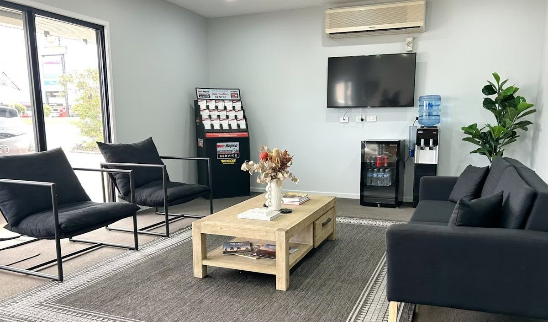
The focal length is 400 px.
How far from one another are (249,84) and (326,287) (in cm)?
411

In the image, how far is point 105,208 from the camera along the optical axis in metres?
3.18

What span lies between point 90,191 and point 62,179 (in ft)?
3.70

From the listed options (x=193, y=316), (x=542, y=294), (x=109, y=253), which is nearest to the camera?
(x=542, y=294)

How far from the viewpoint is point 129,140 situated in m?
4.79

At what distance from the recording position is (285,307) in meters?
2.43

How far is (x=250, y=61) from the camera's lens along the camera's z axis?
20.2 feet

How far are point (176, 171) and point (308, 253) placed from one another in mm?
2927

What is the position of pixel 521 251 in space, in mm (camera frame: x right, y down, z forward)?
(1149, 421, 1854)

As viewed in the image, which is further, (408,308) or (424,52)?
(424,52)

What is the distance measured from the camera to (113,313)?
7.76 ft

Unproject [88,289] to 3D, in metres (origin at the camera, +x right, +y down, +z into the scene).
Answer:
(-1.26, 0.87, 2.72)

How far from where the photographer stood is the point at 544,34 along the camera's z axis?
466cm

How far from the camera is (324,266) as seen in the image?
3105 mm

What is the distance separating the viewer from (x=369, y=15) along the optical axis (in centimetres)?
519

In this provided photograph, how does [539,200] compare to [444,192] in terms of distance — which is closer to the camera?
[539,200]

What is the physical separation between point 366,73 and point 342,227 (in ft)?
7.50

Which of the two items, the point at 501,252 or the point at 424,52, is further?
the point at 424,52

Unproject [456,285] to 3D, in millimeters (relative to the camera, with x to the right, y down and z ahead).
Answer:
(905, 613, 1973)

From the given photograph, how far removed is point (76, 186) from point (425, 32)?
4.49 m

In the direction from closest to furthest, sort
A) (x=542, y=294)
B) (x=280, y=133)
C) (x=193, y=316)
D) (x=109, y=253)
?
(x=542, y=294), (x=193, y=316), (x=109, y=253), (x=280, y=133)

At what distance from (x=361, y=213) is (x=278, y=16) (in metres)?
3.13

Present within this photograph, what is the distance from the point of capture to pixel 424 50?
5.21m
